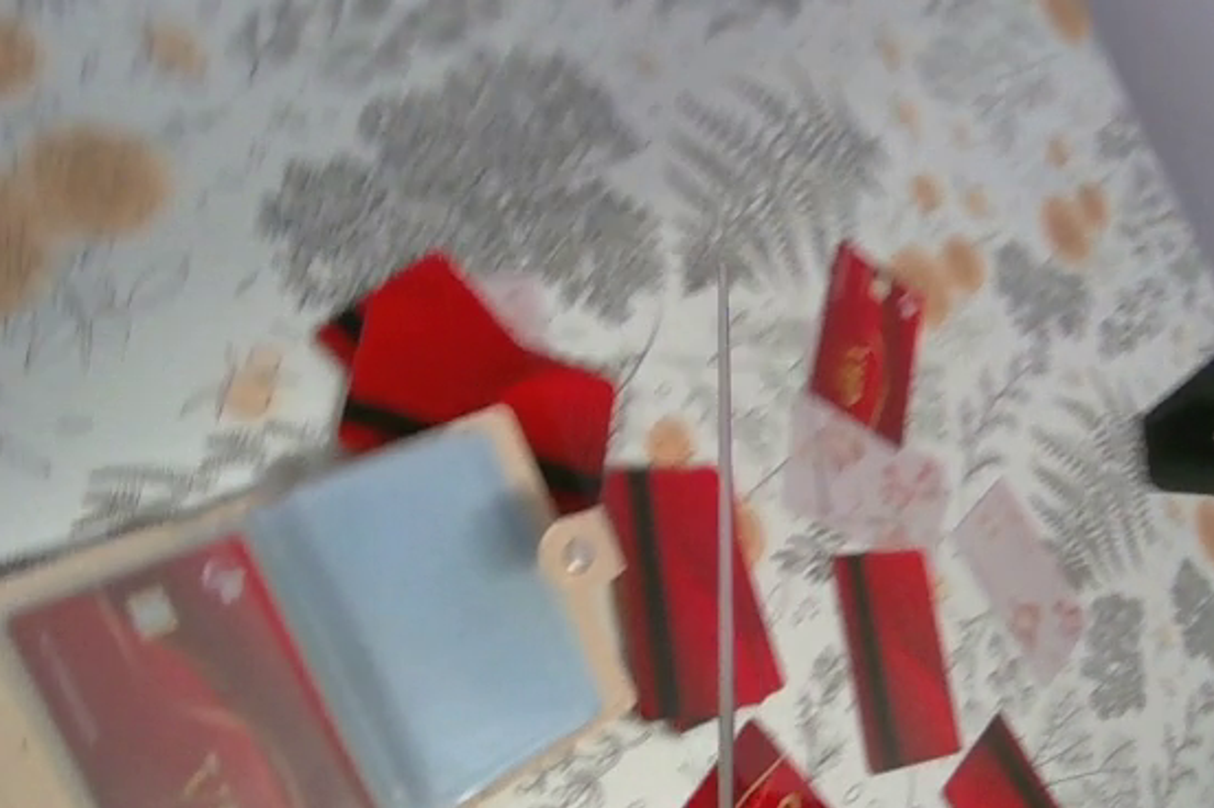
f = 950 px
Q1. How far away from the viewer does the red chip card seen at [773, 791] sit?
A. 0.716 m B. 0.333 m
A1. B. 0.333 m

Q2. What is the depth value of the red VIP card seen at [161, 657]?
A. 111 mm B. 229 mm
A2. B. 229 mm

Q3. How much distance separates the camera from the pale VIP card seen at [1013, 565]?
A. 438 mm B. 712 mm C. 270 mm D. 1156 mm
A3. A. 438 mm

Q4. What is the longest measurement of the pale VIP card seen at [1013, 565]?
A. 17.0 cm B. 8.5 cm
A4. B. 8.5 cm

